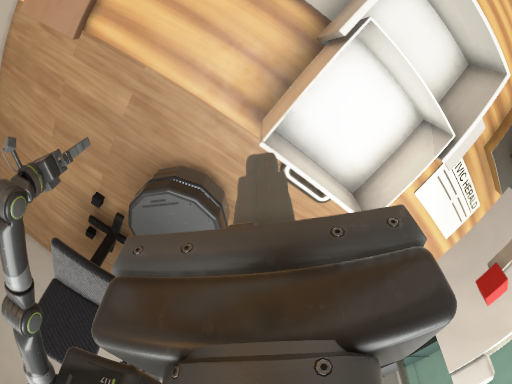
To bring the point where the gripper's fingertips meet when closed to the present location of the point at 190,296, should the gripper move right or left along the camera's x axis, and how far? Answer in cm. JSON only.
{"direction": "left", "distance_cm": 2.3}

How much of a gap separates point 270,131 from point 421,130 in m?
0.22

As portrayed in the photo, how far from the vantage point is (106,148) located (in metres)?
1.10

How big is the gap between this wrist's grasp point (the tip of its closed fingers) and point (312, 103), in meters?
0.14

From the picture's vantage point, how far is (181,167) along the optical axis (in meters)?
1.10

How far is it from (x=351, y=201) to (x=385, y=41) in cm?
20.0

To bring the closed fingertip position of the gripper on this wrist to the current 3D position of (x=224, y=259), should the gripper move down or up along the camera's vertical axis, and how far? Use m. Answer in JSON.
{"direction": "down", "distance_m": 0.040}

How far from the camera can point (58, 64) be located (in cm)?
80.6

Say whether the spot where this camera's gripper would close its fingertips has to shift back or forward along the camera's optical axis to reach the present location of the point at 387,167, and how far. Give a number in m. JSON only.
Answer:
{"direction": "forward", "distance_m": 0.120}

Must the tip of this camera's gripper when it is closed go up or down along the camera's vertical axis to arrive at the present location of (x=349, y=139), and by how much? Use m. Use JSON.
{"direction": "up", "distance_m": 0.050}

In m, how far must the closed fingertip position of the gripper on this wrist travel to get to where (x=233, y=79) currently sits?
0.16

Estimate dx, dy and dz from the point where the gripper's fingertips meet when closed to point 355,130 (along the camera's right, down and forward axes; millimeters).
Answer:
(125, -61, 110)

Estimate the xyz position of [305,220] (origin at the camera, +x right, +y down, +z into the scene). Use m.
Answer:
(0.017, 0.010, 0.077)

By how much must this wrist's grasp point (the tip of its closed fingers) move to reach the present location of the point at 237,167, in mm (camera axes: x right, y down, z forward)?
(-99, -106, 994)

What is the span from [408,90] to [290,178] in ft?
0.63

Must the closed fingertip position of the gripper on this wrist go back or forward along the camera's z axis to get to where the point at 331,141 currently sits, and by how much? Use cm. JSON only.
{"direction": "forward", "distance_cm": 12.0}

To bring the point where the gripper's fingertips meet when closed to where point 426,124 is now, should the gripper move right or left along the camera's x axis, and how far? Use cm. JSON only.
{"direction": "right", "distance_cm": 23.1}

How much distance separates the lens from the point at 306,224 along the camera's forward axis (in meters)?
0.07

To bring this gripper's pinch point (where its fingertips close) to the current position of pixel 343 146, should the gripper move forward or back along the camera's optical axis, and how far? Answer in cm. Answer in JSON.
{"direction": "forward", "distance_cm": 12.3}

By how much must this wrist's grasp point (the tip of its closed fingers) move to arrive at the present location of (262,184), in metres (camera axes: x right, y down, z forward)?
(-0.001, 0.015, -0.039)
